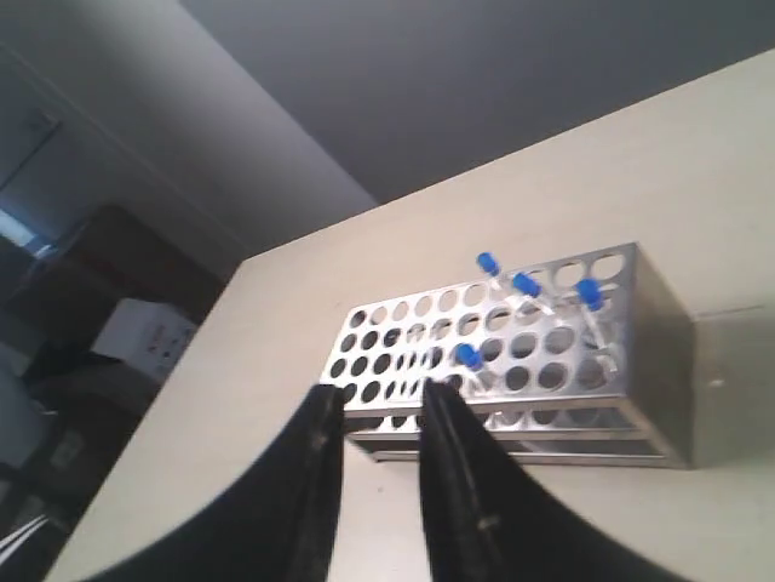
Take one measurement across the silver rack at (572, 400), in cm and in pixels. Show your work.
Physical span ~ 28.1 cm
Edges: (333, 347), (692, 356)
Span in pixels = sqrt((692 - 333)**2 + (356 - 347)**2) = 359 px
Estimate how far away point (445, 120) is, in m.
1.12
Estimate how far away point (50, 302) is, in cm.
193.9
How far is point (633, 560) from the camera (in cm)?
6.3
